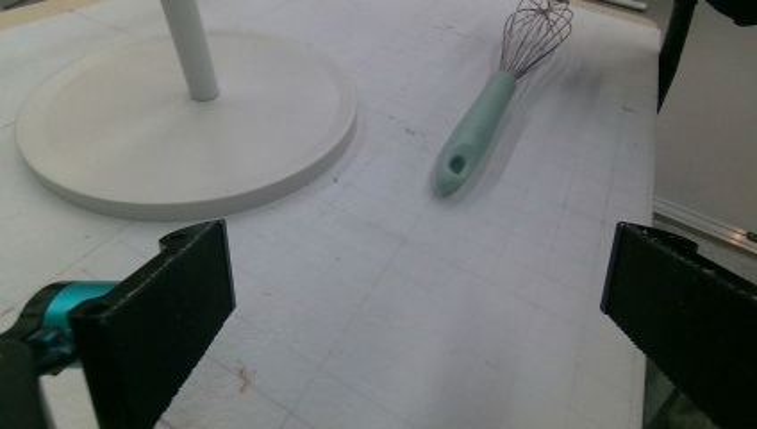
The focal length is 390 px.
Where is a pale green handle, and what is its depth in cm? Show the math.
Position in the image: (472, 138)
Opposite edges: (457, 123), (489, 143)
Size in pixels = sqrt((489 - 457)**2 + (143 - 123)**2) = 38 px
Actual size ~ 2.4 cm
Depth = focal length * actual size / size in pixels = 390 * 2.4 / 38 = 24.6 cm
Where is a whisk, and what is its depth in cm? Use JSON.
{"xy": [538, 27], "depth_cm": 44.1}
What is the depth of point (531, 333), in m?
0.18
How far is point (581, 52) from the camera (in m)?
0.41
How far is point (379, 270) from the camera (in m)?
0.19
